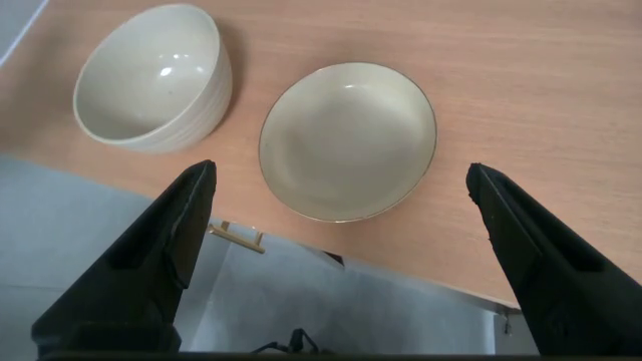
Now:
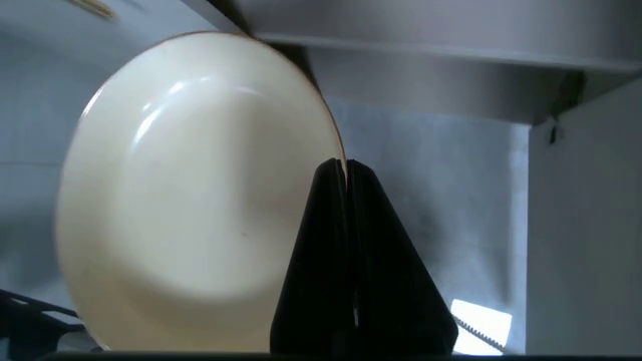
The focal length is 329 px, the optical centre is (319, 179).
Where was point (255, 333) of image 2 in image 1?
out of view
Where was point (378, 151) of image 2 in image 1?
[384, 313]
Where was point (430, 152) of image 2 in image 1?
[425, 320]
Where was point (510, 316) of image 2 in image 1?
out of view
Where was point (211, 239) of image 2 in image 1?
out of view
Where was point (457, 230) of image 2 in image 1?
out of view
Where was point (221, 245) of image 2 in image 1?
out of view
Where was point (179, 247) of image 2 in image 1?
out of view
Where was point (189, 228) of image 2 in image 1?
out of view
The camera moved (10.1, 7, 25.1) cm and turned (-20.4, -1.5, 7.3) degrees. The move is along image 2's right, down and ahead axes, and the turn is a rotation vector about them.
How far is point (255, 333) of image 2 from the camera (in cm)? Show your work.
Same point in image 1: out of view, so can't triangulate
Estimated depth ≈ 15.2 cm
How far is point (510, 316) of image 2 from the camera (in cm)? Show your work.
Same point in image 1: out of view, so can't triangulate
Estimated depth ≈ 65.8 cm
